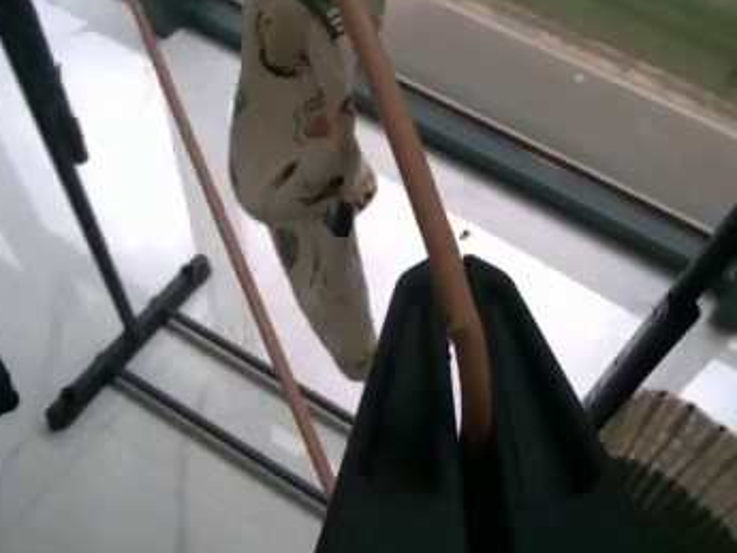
Prompt: Roughly how far is pixel x=63, y=261 from pixel x=345, y=302 in the actual scene?
Response: Somewhere around 1.00 meters.

Prompt: camera to pixel x=144, y=169 distance pls
Response: About 1.50 meters.

Prompt: Let me know the depth of pixel x=171, y=238.
Response: I'd estimate 1.40 meters.

Prompt: Compared with pixel x=605, y=186, is pixel x=345, y=302 farther from the camera?
Response: nope

Prompt: For this image, determine the depth of pixel x=105, y=188.
Response: That's 1.46 meters.

Prompt: Let me know the depth of pixel x=63, y=261.
Response: Estimated at 1.34 meters.

